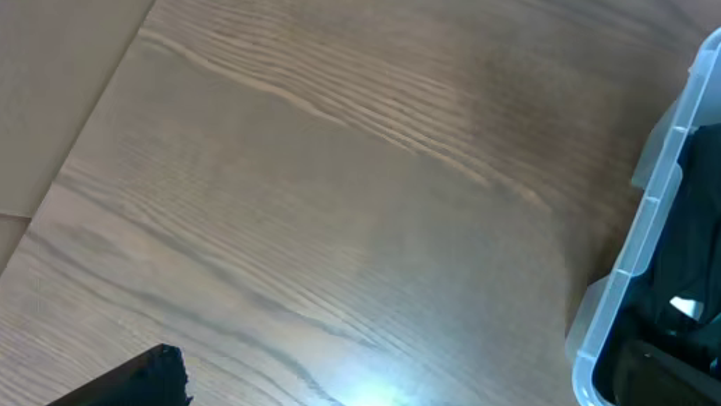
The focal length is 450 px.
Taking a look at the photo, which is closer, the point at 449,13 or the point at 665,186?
the point at 665,186

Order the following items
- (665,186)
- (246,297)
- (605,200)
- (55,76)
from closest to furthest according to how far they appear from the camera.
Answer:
(665,186) → (605,200) → (246,297) → (55,76)

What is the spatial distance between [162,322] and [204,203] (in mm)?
131

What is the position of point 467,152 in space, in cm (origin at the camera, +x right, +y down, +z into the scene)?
(10.6, -4.9, 44.2)

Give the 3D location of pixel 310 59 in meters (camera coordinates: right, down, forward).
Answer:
(-0.054, -0.157, 0.500)

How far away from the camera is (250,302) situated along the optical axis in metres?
0.462

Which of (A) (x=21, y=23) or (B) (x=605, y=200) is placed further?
(A) (x=21, y=23)

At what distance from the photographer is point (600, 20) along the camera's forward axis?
0.439 m

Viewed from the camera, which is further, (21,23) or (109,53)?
(109,53)

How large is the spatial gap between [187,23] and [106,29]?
0.091m

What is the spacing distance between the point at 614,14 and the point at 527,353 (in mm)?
343

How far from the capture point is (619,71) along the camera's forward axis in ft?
1.394

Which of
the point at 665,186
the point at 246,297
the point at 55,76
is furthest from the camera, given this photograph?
the point at 55,76

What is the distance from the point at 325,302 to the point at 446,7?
331 millimetres

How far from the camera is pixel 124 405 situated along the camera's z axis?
8.2 cm

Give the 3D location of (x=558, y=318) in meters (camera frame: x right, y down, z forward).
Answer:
(0.179, 0.104, 0.396)

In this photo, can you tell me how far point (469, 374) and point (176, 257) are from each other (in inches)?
12.60

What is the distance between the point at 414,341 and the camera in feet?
1.377

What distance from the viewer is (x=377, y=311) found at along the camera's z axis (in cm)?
43.2

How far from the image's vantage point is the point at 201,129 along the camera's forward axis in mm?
512

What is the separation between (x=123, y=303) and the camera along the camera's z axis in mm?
492

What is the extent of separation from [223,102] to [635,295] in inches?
17.24

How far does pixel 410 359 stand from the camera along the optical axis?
1.368 ft
